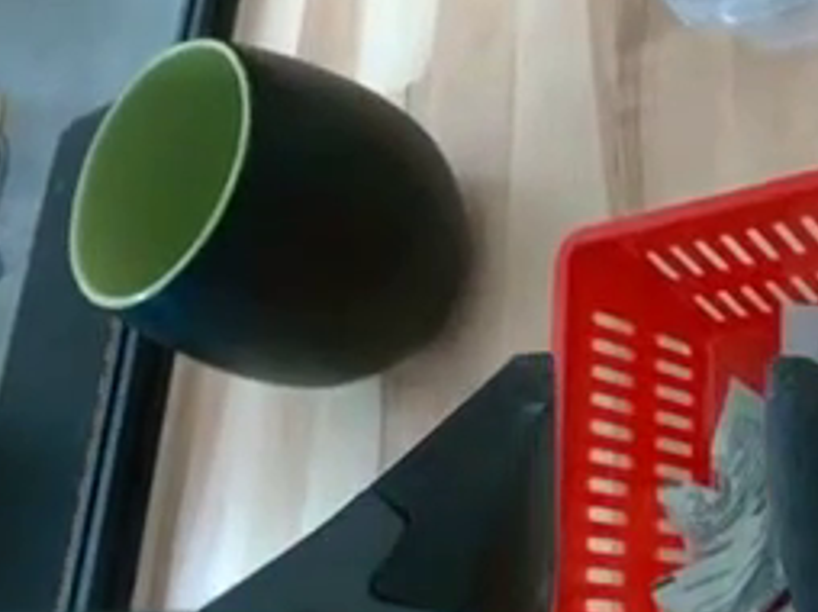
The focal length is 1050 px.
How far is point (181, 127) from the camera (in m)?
0.336
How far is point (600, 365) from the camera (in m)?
0.263
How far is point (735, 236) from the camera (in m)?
0.252
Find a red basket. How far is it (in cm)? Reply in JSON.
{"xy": [610, 320], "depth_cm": 26.9}
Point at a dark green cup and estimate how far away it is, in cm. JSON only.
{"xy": [265, 217], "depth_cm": 28.7}
